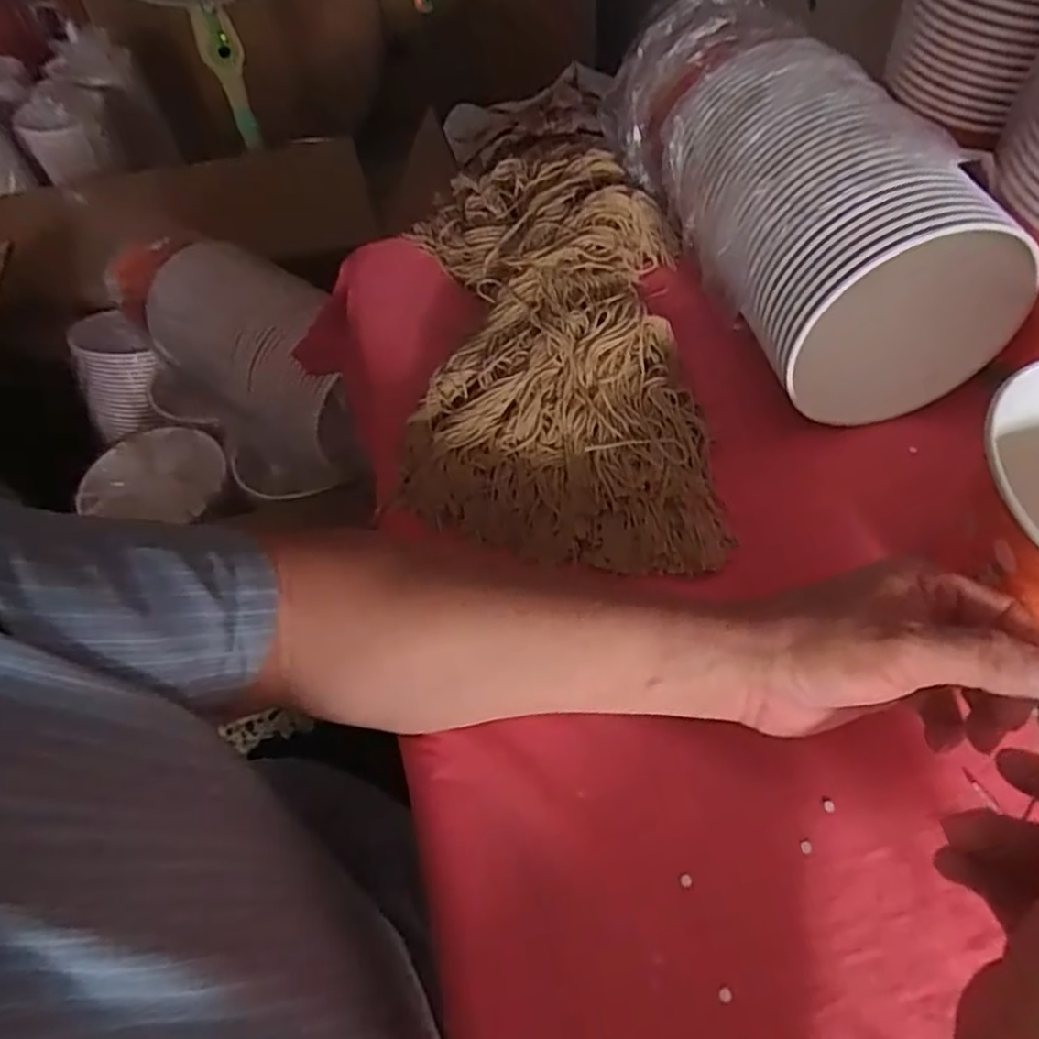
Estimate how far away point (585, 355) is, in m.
0.503
